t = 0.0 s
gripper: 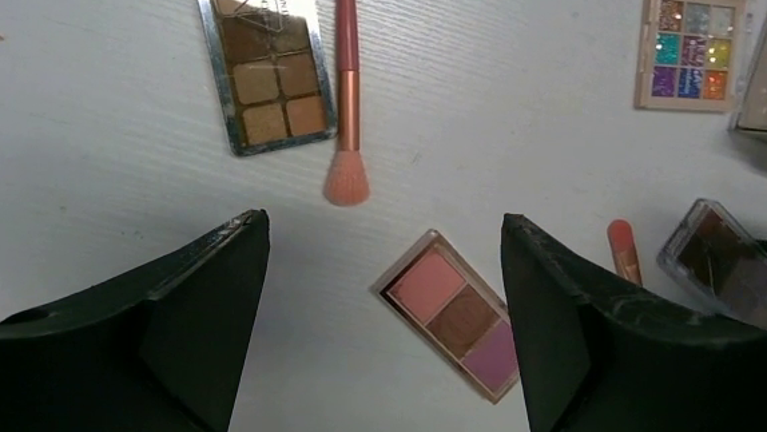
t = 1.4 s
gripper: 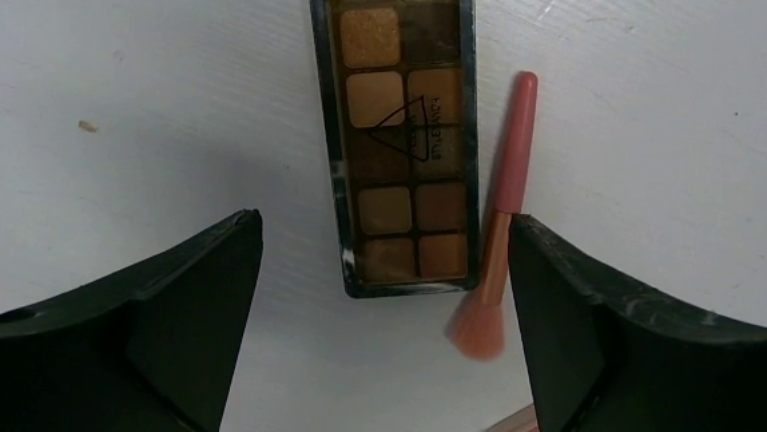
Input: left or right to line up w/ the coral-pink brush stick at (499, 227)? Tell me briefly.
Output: I'd say right.
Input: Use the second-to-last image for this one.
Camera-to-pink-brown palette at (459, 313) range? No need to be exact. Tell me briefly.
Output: Roughly 30 cm from the viewpoint.
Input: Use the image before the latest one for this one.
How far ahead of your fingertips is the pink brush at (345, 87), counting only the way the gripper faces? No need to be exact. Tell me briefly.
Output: About 11 cm along the axis.
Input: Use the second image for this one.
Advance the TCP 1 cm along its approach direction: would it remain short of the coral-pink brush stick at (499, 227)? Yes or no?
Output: Yes
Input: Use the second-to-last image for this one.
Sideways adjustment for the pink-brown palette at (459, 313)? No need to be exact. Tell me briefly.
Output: Maybe 4 cm to the right.
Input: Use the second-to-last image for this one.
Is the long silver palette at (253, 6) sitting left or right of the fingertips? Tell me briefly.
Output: Left!
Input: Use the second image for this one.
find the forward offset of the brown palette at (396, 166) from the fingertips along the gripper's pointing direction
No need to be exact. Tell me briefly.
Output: About 4 cm along the axis.
